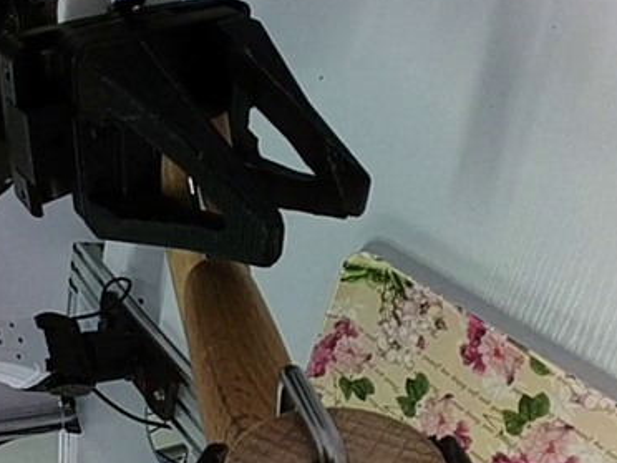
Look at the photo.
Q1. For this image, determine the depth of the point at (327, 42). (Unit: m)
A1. About 0.450 metres

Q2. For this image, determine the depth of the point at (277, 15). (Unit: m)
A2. About 0.495 metres

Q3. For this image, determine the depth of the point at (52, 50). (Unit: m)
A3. About 0.167 metres

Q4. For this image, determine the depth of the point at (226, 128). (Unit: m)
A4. About 0.204 metres

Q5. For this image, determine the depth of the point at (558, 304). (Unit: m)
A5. About 0.317 metres

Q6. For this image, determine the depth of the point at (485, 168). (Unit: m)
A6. About 0.351 metres

